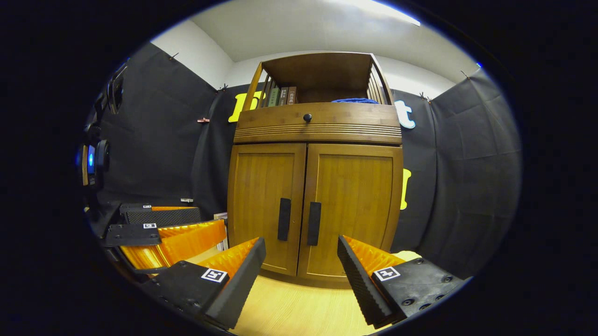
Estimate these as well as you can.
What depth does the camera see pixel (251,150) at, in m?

0.474 m.

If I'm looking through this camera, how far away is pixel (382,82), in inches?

16.2 in.

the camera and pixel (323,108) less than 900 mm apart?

Yes.

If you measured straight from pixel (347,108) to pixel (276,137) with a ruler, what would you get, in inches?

9.7 in.

